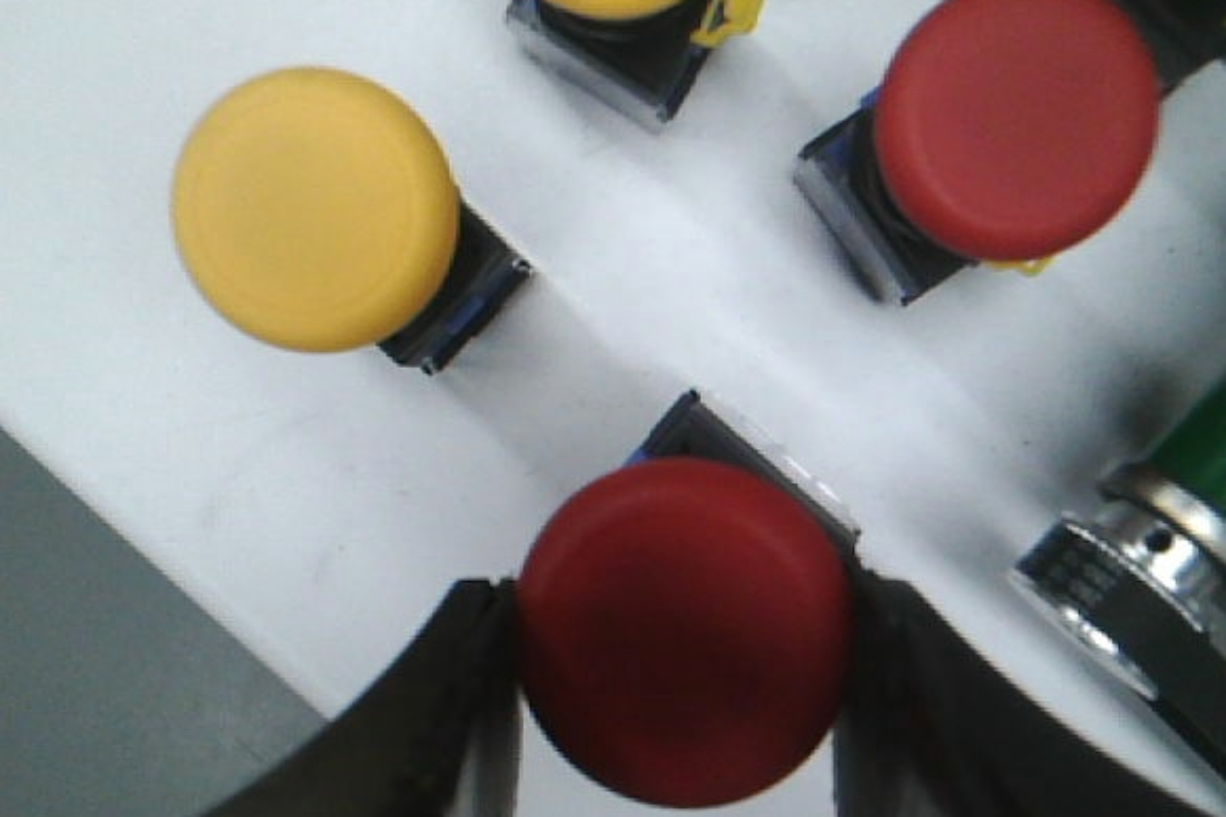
> Is the width of the red button located at [1018, 110] shorter than 7 centimetres?
Yep
> On the image's horizontal axis, does the red button located at [1018, 110] fall left or right of the yellow button located at [315, 195]?
Right
> Is the 7.8 centimetres opening of the gripper wide enough for the yellow button located at [315, 195]?
Yep
